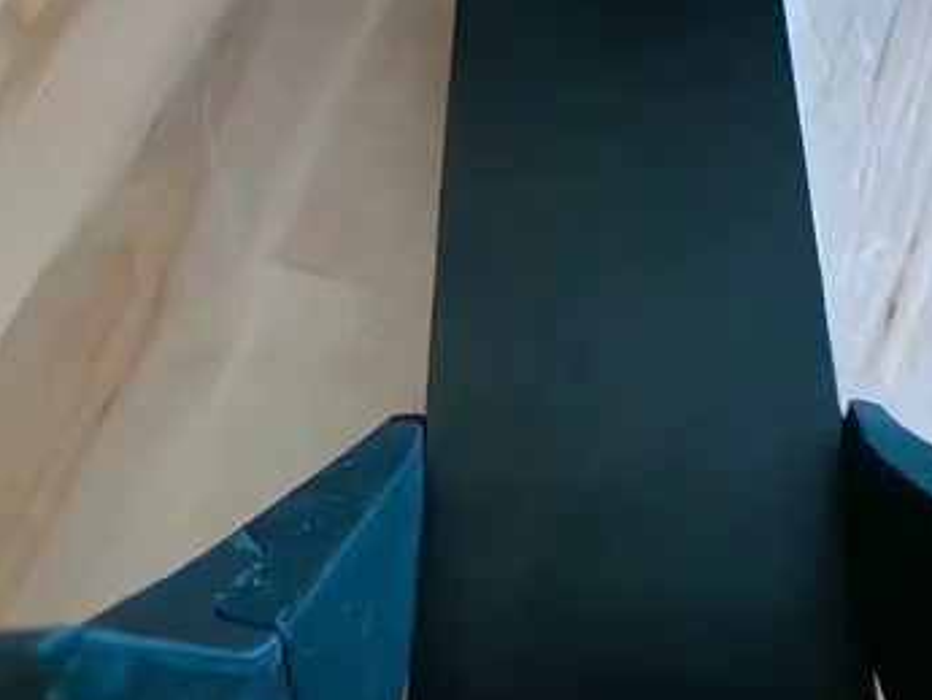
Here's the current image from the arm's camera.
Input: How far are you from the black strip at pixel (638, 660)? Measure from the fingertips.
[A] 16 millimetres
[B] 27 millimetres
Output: B
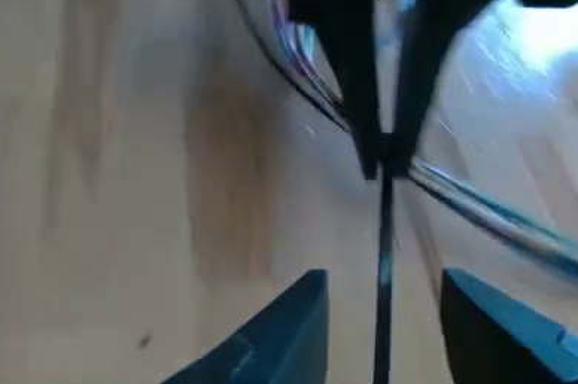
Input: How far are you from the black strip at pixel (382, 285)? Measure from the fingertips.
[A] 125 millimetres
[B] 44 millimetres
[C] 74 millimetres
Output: C
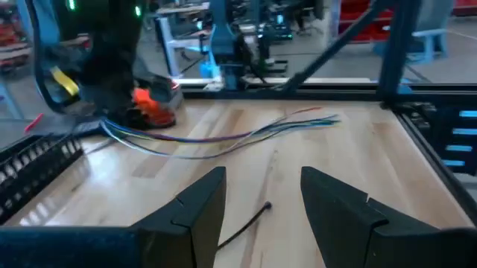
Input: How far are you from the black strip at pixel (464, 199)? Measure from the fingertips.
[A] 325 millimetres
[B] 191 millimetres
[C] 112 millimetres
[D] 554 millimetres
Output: A
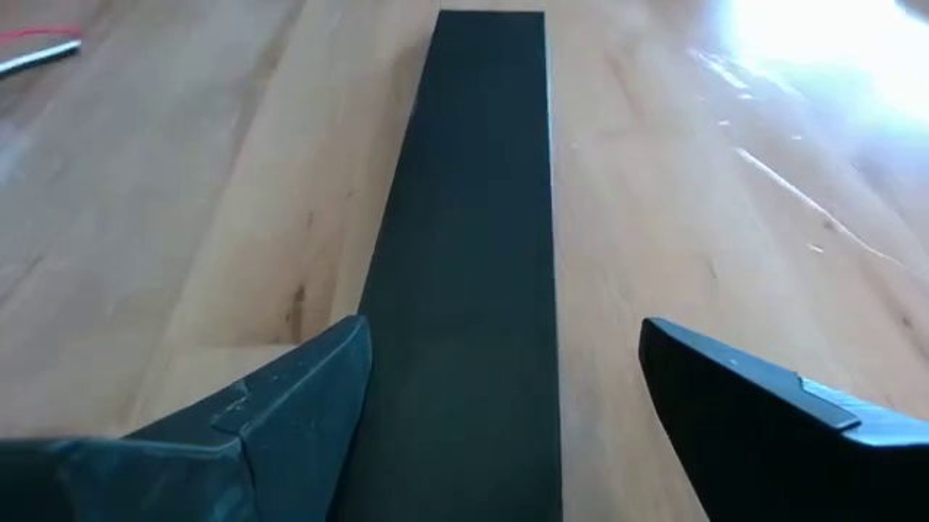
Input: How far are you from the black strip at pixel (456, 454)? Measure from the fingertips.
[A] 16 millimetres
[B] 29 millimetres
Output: B
